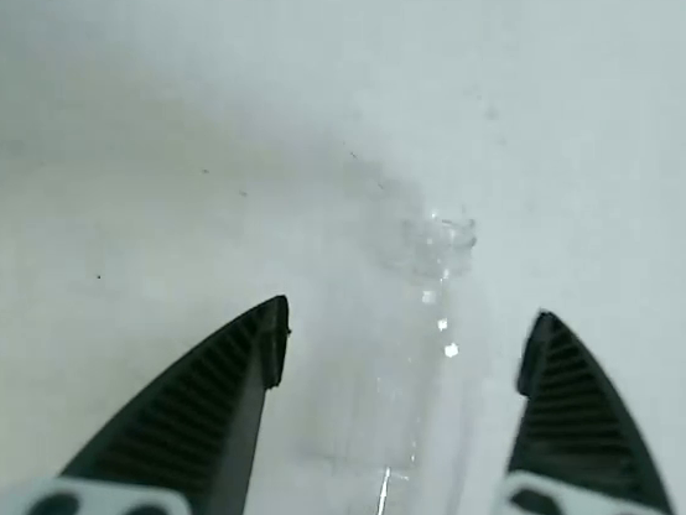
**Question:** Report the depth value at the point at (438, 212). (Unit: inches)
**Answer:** About 6.9 in

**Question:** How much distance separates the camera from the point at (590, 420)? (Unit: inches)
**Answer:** About 3.7 in

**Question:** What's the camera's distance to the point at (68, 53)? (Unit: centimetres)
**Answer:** About 16.2 cm

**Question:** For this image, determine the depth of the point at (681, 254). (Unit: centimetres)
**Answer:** About 17.4 cm

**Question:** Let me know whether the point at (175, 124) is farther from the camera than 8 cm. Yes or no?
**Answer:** Yes

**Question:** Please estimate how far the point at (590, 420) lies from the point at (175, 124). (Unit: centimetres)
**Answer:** About 13.6 cm

